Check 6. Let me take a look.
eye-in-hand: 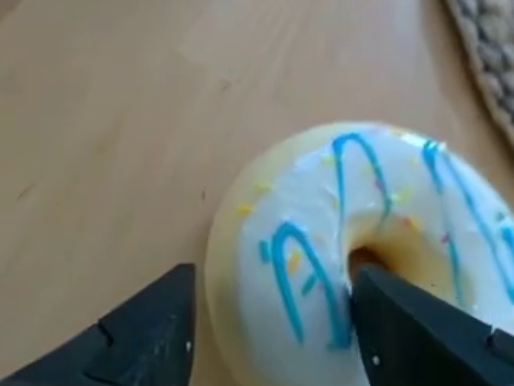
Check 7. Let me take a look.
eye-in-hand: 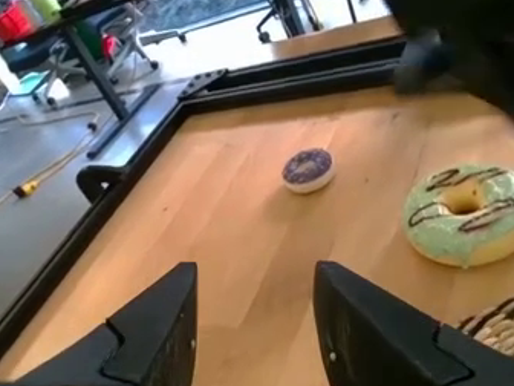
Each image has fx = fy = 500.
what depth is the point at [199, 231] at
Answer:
about 491 millimetres
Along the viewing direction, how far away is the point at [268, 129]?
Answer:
about 587 millimetres
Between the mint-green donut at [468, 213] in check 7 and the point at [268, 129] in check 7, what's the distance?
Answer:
about 286 millimetres
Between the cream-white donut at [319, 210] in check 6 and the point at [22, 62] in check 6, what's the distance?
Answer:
about 98 millimetres
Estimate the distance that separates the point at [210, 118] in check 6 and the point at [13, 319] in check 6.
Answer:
about 80 millimetres
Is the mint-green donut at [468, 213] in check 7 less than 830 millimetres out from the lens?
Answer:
yes
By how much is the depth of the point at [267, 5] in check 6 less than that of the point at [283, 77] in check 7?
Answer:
478 millimetres
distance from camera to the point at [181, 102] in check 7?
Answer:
about 709 millimetres
